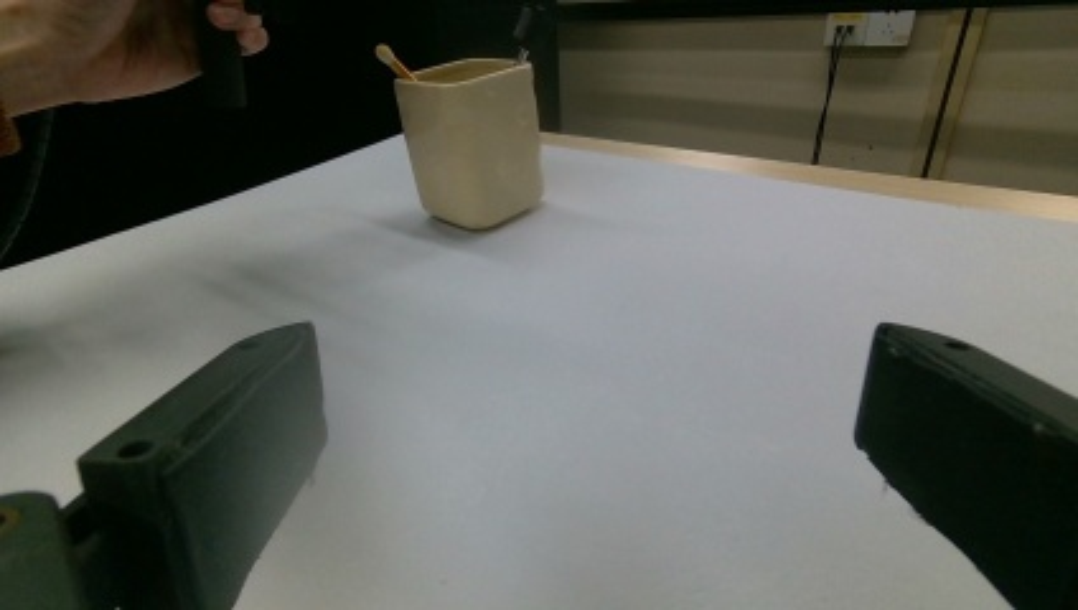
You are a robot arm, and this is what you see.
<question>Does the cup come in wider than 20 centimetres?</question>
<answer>no</answer>
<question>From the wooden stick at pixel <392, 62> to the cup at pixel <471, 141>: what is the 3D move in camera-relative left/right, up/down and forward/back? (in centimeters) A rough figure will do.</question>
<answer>6 centimetres to the right, 6 centimetres down, 2 centimetres back</answer>
